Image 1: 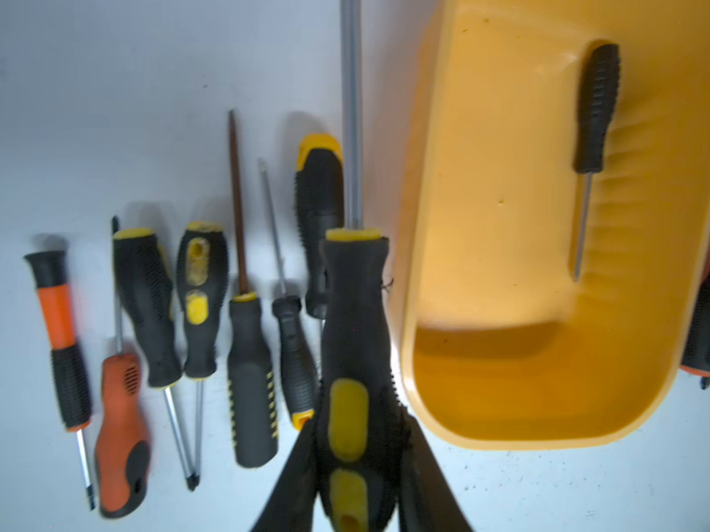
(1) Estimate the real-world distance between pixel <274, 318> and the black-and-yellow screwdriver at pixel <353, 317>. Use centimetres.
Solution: 12.3
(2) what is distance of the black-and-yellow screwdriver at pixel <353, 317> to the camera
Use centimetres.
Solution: 7.7
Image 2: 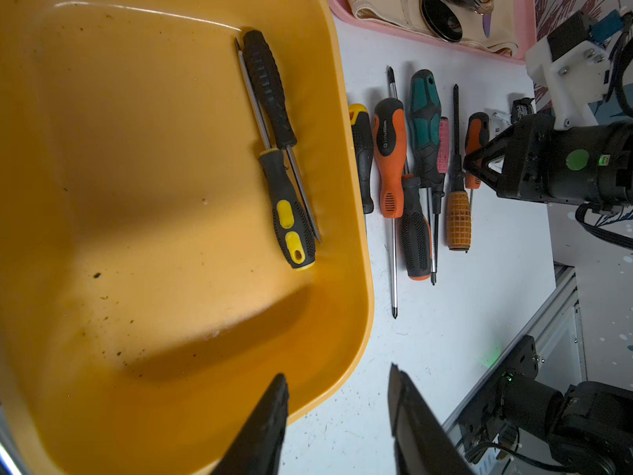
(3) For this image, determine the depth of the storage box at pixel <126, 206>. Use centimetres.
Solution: 16.4
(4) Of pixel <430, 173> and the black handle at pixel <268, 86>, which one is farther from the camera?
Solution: pixel <430, 173>
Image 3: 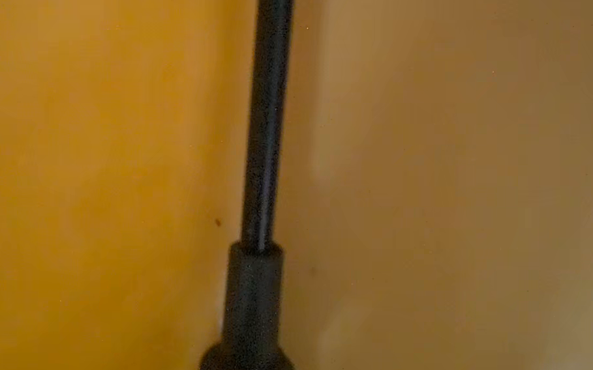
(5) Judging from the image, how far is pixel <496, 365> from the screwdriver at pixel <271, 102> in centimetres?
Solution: 5.7
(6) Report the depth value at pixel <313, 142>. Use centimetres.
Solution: 7.8
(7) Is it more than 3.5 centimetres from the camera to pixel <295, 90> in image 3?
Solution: Yes.
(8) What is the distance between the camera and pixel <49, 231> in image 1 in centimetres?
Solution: 16.1
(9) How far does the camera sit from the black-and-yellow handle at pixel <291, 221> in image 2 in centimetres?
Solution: 18.9
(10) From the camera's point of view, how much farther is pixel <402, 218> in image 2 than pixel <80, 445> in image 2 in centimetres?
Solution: 13.4
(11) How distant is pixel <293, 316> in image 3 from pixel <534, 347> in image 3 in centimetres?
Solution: 4.0
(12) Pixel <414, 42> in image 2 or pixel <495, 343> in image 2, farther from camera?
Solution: pixel <495, 343> in image 2
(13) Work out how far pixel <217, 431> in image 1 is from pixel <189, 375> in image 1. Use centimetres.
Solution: 4.8
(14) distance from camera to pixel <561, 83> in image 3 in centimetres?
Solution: 7.1
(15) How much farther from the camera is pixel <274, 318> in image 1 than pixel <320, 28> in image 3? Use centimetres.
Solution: 11.3
